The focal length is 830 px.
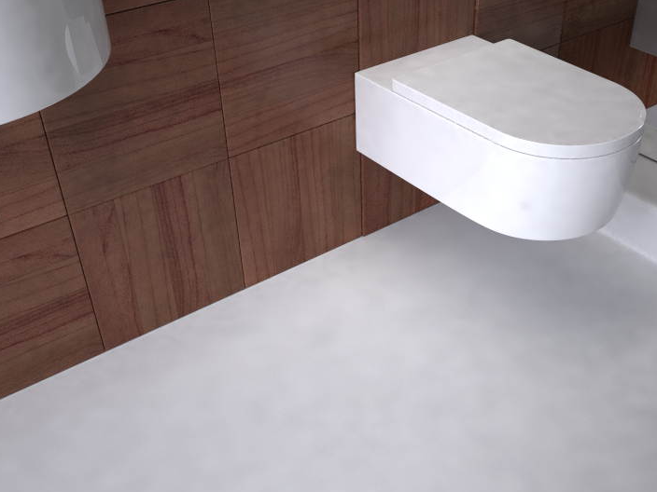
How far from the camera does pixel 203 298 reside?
1724 mm

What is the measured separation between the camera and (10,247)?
55.8 inches

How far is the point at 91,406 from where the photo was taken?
4.98 feet

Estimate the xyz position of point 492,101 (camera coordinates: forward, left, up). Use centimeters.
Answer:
(150, -30, 26)

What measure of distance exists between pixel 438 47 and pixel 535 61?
23cm

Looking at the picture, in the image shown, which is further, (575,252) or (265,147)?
(575,252)

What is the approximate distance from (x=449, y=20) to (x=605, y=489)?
101 centimetres

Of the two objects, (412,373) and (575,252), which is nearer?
(412,373)

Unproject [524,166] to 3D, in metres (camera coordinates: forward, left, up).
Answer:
(1.40, -0.33, 0.14)

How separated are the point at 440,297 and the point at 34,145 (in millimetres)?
840

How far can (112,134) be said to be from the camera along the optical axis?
1.43 meters

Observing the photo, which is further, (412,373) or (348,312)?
(348,312)

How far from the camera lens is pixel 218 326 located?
169 centimetres

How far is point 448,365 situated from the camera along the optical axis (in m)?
1.56

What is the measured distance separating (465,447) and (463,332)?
301mm

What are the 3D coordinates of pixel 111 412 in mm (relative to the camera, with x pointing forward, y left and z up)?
(1505, 388, -300)

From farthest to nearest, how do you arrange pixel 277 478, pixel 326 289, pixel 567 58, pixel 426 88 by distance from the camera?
pixel 567 58
pixel 326 289
pixel 426 88
pixel 277 478

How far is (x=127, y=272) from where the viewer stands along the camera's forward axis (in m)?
1.58

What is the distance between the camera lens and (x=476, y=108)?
1477 mm

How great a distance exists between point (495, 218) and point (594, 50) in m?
0.69

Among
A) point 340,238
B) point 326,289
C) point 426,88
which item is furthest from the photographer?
point 340,238

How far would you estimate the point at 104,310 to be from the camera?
1.59m

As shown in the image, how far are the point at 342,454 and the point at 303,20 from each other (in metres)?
0.79
